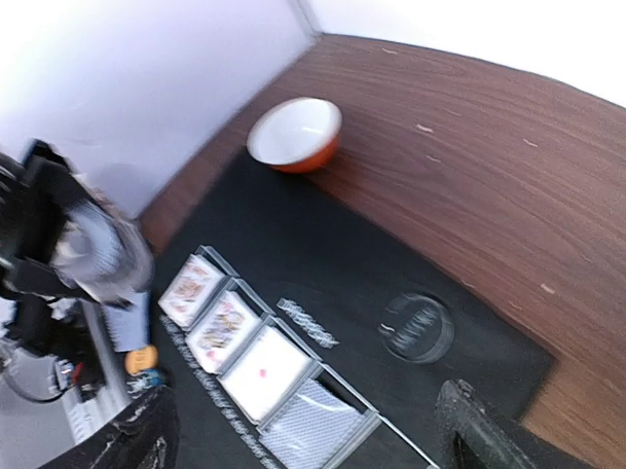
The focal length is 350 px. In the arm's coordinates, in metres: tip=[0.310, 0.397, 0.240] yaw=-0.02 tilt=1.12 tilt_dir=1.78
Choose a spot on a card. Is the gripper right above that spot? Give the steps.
Card: pixel (229, 322)
Spot straight below the gripper: (420, 428)
Offset right in the image: about -0.196 m
Offset up in the image: about 0.134 m
Image right, in the arm's axes = (cos(yaw), sin(yaw)) = (cos(-0.02), sin(-0.02)) = (1.000, -0.020)
Image up, in the arm's axes = (-sin(yaw), cos(yaw)) = (0.020, 1.000)
Move = offset right * image right + offset up * image up = -0.196 * (1.000, -0.020) + 0.134 * (0.020, 1.000) = (-0.193, 0.138) m
Goal = tip + move = (0.310, 0.397) + (-0.193, 0.138) = (0.117, 0.535) m
Length of the move = sqrt((-0.193)^2 + 0.138^2) = 0.237 m
Lined up (within 0.02 m)? 0.237 >= 0.02, so no
